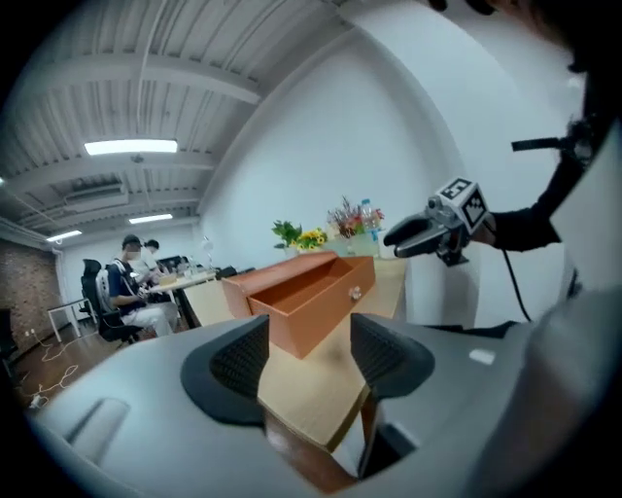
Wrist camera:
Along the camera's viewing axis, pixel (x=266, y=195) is 1.72 m out.
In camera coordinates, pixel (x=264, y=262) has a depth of 2.06 m.
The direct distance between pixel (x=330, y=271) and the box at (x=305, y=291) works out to 0.09 m.
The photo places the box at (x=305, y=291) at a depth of 0.33 m.
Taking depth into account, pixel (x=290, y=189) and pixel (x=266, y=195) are 0.42 m apart.
